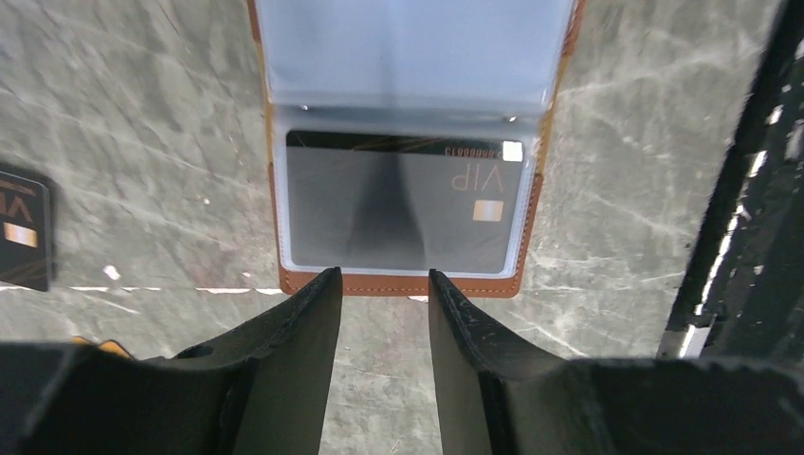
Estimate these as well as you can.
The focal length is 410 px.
Query: How much more must the gripper move forward for its fingers to be level with the black card near (x=26, y=260)? Roughly is fine.
Result: 18 millimetres
Query: Tell me how far the end effector's fingertips are from the brown leather cover near (x=361, y=284). Roughly is fine.
Result: 26 millimetres
Query: On which side, left or right, of the fingers is the black card near (x=26, y=260)?
Result: left
